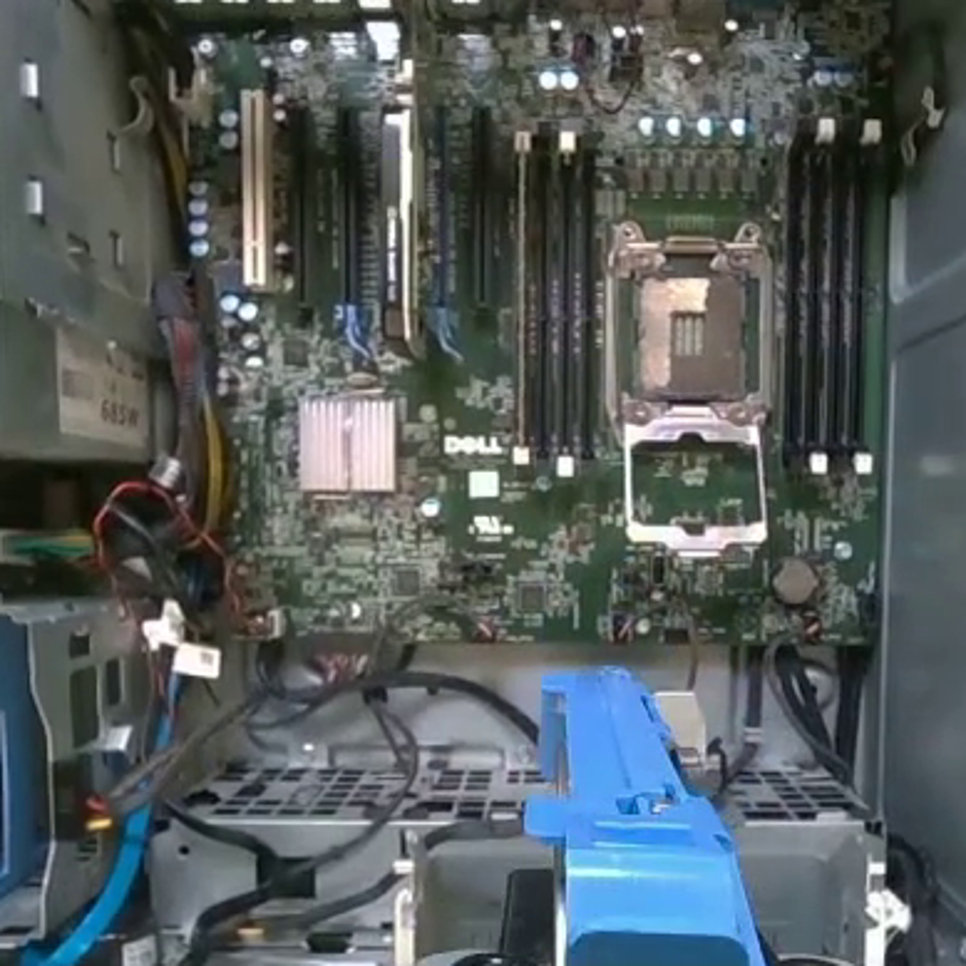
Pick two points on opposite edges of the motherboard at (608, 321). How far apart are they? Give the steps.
Actual size ≈ 30.8 cm
Opposite edges: (219, 321), (882, 321)
Size in pixels = 882 - 219 = 663 px
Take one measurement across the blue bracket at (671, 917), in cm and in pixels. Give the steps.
Actual size ≈ 2.1 cm
Opposite edges: (564, 934), (748, 906)
Size in pixels = √((748 - 564)² + (934 - 906)²) = 186 px
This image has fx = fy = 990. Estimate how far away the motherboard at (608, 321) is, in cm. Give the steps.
Depth = focal length · actual size / size in pixels = 990 · 30.8 / 663 = 46.0 cm
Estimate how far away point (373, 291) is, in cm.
46.0
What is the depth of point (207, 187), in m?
0.450
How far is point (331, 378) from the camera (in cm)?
46.4
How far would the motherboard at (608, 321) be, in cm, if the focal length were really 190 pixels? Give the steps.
Depth = focal length · actual size / size in pixels = 190 · 30.8 / 663 = 8.8 cm
